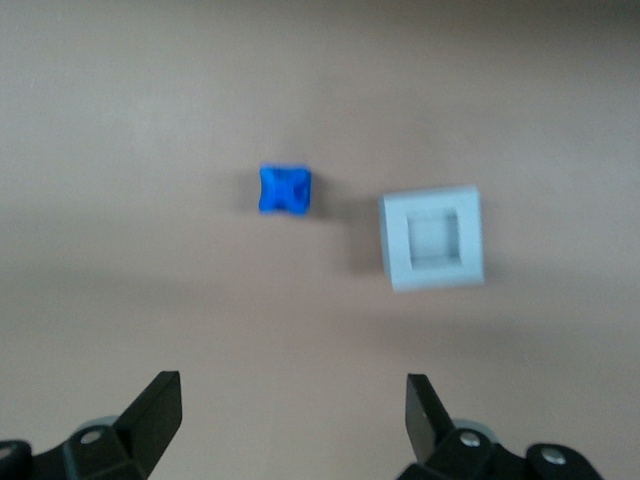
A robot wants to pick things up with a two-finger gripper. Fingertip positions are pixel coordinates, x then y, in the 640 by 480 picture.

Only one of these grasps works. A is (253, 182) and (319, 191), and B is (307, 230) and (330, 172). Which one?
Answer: A

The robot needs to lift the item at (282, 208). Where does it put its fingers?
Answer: [[253, 190], [320, 191]]

